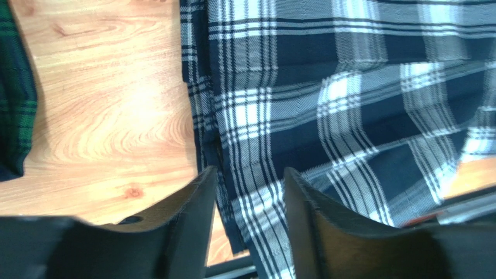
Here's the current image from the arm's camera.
Input: How far apart sideways are the gripper tips and the plaid cloth at pixel (18,89), and in what direction? Answer in a sentence.
Output: Measured sideways from the fingers, the position of the plaid cloth at pixel (18,89) is 16.6 centimetres left.
Input: Project the fingertip-to-plaid cloth at pixel (18,89) vector onto the approach axis: how long is it? Answer in a sentence.
Output: Along where the gripper points, the separation between its tips and the plaid cloth at pixel (18,89) is 6.0 centimetres.
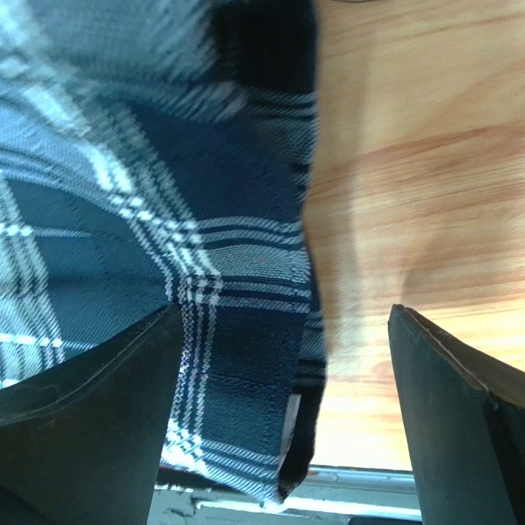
Input: How far apart sideways are the gripper tips and the plaid cloth at pixel (70,137), and in what direction? Answer in a sentence.
Output: Measured sideways from the fingers, the position of the plaid cloth at pixel (70,137) is 6.3 centimetres left.
Input: Project the fingertip-to-plaid cloth at pixel (70,137) vector onto the approach axis: how long is it? Answer in a sentence.
Output: Along where the gripper points, the separation between its tips and the plaid cloth at pixel (70,137) is 3.4 centimetres.
